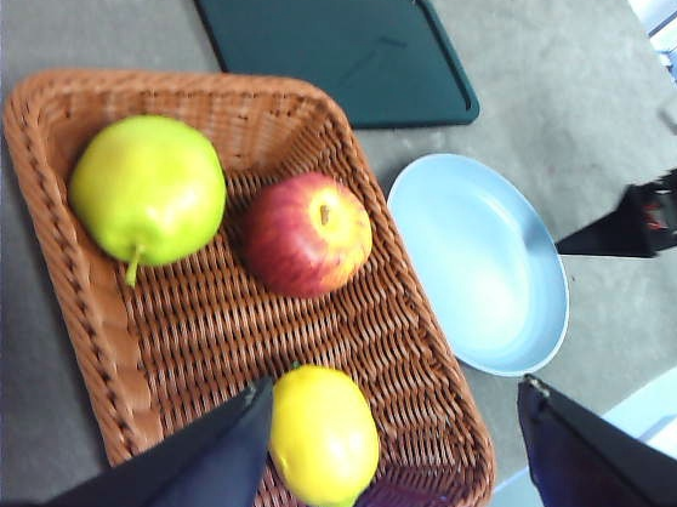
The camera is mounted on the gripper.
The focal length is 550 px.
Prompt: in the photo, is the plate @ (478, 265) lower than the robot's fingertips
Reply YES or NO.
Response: NO

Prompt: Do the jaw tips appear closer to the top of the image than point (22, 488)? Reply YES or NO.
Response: YES

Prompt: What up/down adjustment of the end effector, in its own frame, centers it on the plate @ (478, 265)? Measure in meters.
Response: down: 0.084 m

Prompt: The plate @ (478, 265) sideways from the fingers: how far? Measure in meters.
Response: right: 0.072 m

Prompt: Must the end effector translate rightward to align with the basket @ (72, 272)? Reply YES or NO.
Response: NO

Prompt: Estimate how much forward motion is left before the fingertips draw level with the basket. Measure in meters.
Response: roughly 0.114 m

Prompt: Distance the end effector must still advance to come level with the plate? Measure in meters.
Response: roughly 0.349 m

